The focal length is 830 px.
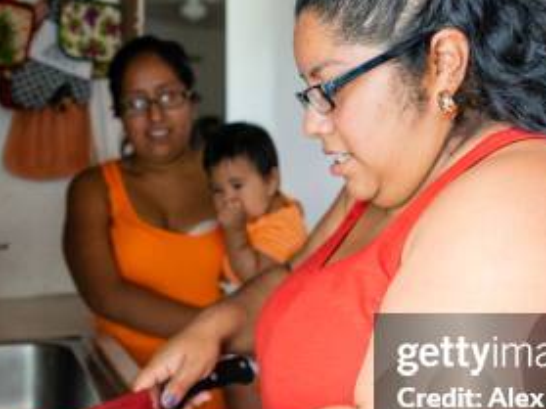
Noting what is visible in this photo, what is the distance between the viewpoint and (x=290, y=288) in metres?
1.08

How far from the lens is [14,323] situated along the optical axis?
215 centimetres

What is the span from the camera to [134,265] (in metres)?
2.01

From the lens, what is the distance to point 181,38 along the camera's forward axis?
22.7 feet

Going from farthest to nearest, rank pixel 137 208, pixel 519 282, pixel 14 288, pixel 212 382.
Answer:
1. pixel 14 288
2. pixel 137 208
3. pixel 212 382
4. pixel 519 282

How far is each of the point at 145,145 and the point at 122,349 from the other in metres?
0.51

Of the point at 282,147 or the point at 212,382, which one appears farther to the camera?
the point at 282,147

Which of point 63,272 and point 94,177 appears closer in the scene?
point 94,177

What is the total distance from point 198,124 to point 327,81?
128 inches

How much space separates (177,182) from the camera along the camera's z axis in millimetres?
2116

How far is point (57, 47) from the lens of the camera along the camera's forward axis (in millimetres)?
2610

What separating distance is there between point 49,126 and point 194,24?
14.1 feet

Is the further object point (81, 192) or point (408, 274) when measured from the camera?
point (81, 192)

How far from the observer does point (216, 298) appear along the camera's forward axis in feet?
6.86

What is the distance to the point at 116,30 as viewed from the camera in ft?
8.73

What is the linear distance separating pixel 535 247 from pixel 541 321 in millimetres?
64

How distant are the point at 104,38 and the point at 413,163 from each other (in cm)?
190

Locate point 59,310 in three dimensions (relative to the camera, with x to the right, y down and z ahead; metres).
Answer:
(-0.63, 0.31, 2.42)

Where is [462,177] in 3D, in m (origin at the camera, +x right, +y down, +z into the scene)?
(0.18, -0.03, 0.79)

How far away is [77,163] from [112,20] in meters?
0.46

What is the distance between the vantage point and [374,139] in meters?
0.93

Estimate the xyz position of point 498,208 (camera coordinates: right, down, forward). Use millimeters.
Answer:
(193, 4, 716)

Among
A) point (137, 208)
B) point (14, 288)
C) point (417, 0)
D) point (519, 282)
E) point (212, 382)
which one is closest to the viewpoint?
point (519, 282)
